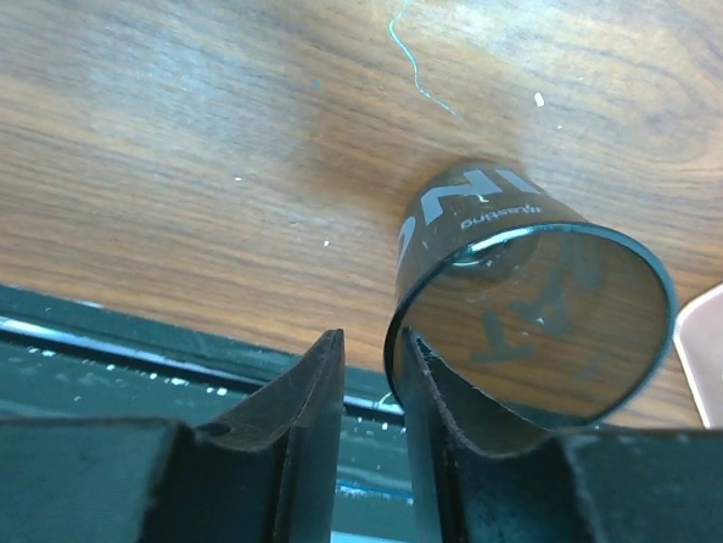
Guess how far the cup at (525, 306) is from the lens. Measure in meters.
0.193 meters

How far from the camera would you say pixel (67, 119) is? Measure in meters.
0.198 meters

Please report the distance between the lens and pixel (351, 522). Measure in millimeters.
336 millimeters

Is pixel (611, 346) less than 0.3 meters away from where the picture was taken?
yes

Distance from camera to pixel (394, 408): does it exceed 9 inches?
yes

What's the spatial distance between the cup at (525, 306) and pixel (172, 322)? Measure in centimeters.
17.6 centimeters

